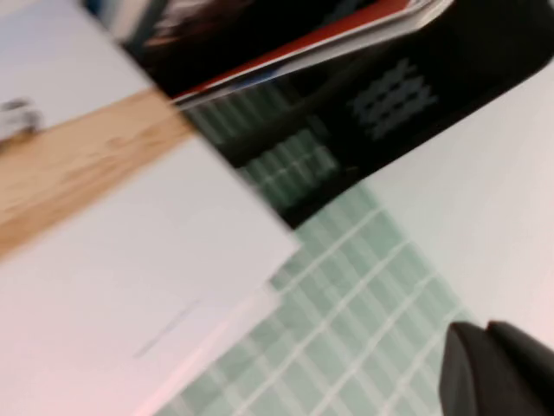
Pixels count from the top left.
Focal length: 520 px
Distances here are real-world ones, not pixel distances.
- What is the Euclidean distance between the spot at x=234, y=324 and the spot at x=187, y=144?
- I'd say 129 mm.
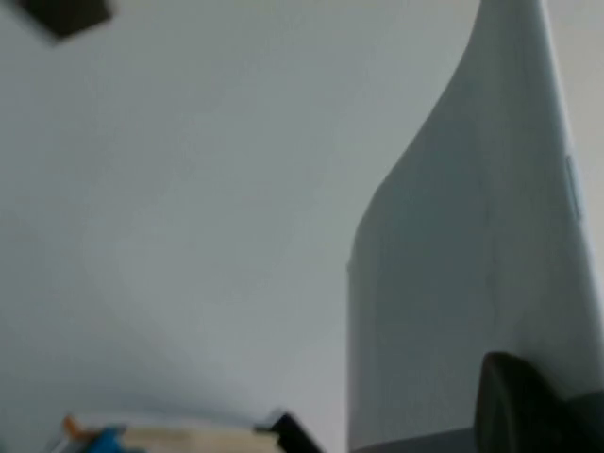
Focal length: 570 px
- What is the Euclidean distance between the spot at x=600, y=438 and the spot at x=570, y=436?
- I'd say 7 mm.
